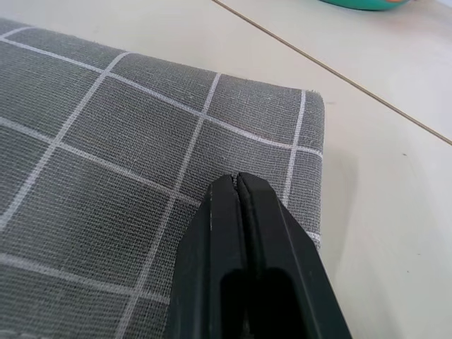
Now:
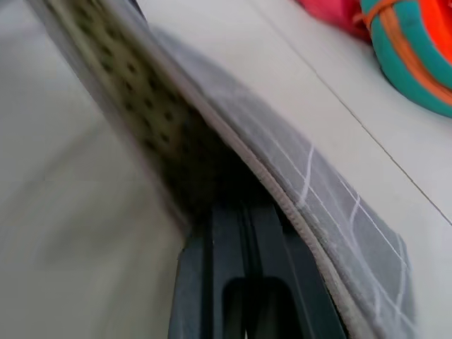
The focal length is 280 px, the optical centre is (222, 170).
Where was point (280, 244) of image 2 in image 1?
on the gripper
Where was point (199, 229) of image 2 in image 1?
on the gripper
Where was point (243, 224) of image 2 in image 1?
on the gripper
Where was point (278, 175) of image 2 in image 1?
moved
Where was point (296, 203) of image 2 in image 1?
moved
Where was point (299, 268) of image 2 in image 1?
on the gripper
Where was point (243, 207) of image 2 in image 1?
moved
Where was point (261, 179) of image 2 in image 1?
moved
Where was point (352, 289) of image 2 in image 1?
moved
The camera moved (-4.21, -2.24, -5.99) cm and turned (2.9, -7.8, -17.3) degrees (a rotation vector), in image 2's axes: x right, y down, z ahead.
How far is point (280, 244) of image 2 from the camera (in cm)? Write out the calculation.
In image 1: it moves with the camera, so can't triangulate
Estimated depth ≈ 6.2 cm
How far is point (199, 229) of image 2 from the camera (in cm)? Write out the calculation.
In image 1: it moves with the camera, so can't triangulate
Estimated depth ≈ 6.4 cm
